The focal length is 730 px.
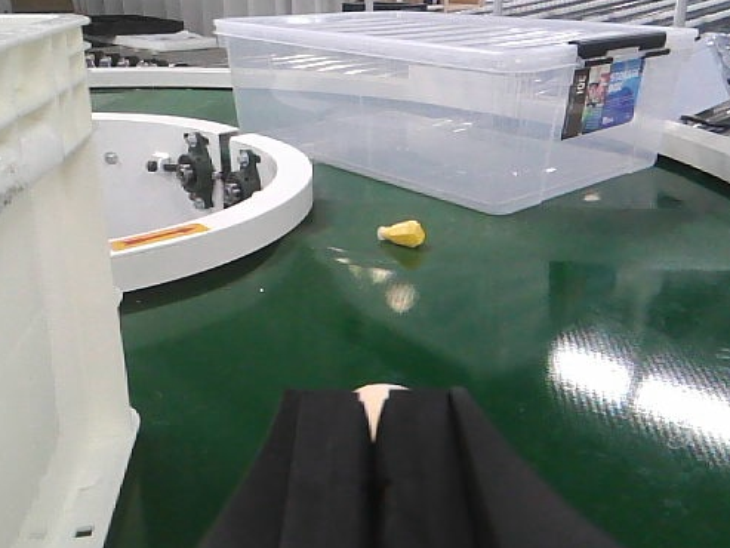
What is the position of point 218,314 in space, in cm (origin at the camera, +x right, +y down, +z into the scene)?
(-11.1, 3.1, 56.2)

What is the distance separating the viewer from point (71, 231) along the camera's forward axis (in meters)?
0.34

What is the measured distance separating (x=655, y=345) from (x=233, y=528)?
48.5cm

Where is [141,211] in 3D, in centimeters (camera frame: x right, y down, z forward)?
(-32.7, -9.2, 107.9)

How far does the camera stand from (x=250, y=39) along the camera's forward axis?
1027 mm

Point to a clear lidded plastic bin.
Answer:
(447, 101)

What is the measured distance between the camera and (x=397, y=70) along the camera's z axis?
824mm

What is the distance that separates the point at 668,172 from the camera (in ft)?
2.97

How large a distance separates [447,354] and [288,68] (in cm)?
60.3

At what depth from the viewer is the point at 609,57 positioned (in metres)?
0.78

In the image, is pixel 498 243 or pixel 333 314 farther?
pixel 498 243

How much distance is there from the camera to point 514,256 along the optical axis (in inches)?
26.33

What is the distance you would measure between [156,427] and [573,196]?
55.9cm

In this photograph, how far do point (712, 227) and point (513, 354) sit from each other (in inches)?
13.94

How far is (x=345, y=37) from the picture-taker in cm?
86.3

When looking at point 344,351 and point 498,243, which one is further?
point 498,243

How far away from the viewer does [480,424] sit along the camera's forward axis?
11.0 centimetres

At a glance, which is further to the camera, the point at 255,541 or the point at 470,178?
the point at 470,178

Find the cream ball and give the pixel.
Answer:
[373,400]
